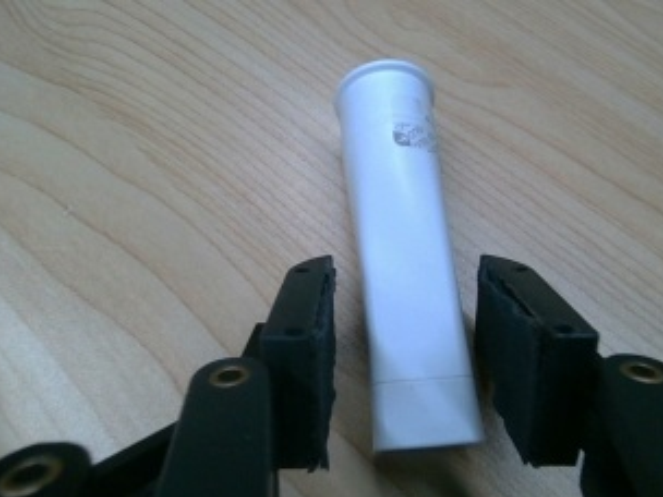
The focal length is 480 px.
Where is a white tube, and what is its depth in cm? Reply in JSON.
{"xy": [426, 404], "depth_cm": 8.5}
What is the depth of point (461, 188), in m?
0.13
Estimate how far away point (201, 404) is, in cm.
6.0
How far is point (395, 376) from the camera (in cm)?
8.7
